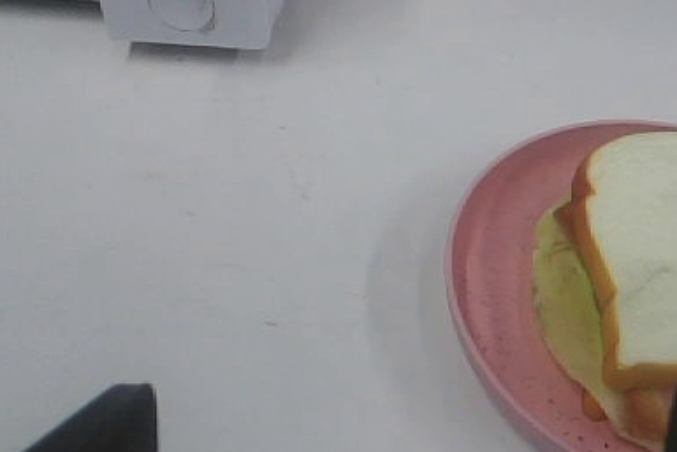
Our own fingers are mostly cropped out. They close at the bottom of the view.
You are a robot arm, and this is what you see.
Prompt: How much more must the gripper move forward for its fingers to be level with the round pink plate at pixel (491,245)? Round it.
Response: 31 cm

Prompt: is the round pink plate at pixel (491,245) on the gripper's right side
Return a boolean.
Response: true

